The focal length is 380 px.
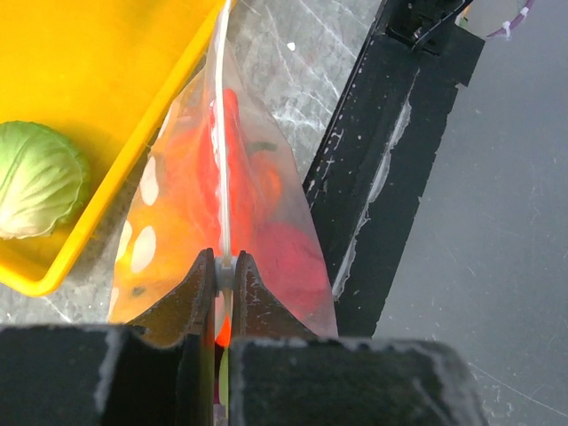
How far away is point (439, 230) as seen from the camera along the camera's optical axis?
423 millimetres

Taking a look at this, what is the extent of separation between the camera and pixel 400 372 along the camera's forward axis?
0.033 meters

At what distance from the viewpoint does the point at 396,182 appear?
0.421 m

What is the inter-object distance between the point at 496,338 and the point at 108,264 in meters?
0.402

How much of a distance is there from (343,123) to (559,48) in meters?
0.293

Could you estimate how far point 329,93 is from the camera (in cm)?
42.7

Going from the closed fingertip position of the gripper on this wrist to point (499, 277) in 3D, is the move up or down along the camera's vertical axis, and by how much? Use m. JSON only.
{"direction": "down", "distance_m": 0.050}

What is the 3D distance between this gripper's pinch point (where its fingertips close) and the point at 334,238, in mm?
261

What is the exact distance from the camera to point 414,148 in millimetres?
432

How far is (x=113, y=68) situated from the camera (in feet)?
1.248

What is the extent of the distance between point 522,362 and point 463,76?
31.7 centimetres

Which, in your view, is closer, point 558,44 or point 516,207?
point 516,207

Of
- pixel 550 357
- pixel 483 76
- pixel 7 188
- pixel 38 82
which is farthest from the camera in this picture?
pixel 483 76

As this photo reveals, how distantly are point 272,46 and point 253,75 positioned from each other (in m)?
0.042

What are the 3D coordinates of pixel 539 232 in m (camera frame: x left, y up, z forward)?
(-0.280, -0.021, 0.448)

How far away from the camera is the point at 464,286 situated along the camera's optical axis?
42.0 cm

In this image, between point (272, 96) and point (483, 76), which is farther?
point (483, 76)

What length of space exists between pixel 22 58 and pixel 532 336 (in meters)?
0.603

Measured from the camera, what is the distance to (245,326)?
7.8 centimetres

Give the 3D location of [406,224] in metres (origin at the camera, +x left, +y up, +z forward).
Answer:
(-0.128, -0.013, 0.416)

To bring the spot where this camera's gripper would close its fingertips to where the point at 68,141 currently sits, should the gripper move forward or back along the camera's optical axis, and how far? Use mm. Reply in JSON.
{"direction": "forward", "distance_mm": 158}

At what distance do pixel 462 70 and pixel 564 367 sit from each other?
34.1cm

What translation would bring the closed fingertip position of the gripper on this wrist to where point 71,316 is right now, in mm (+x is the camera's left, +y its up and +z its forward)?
(178, -78, 191)

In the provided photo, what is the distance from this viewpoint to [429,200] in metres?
0.426

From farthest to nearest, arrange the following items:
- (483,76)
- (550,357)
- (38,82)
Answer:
(483,76) → (550,357) → (38,82)

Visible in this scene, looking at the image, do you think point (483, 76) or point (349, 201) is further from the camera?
point (483, 76)

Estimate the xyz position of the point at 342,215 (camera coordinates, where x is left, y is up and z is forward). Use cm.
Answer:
(-5.9, -0.2, 40.5)
